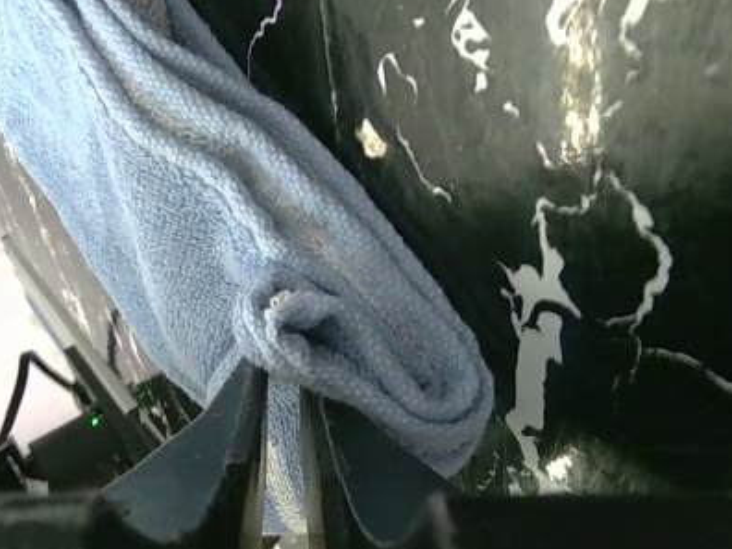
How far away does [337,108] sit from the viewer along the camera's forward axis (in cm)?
12.1

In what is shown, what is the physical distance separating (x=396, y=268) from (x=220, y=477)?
48 millimetres

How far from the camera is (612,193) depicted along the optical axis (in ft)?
0.278

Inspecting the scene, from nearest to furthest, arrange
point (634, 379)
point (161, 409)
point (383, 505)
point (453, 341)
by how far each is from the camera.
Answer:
point (383, 505), point (634, 379), point (453, 341), point (161, 409)

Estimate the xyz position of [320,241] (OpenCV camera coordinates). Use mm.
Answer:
(-8, -6, 122)

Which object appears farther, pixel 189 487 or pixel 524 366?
pixel 524 366

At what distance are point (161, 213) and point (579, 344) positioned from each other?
9.3 centimetres

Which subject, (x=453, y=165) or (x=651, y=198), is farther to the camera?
(x=453, y=165)

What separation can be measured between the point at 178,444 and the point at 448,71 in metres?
0.061

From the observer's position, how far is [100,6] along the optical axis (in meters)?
0.138

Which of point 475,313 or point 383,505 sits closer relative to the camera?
point 383,505

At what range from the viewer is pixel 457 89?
0.317 ft

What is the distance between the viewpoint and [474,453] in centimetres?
13.5

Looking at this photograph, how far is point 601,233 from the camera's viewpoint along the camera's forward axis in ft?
0.291

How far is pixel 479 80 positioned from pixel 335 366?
0.161 ft

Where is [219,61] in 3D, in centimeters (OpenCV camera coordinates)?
(-2.9, -4.2, 14.0)

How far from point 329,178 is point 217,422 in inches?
1.79

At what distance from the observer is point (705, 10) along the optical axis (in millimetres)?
67

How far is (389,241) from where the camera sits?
12.1cm

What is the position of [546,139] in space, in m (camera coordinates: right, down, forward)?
(0.021, -0.016, 0.089)

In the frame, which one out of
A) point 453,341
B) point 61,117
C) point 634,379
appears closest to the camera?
point 634,379

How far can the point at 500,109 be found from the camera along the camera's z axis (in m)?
0.092

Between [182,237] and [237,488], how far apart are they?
0.080m
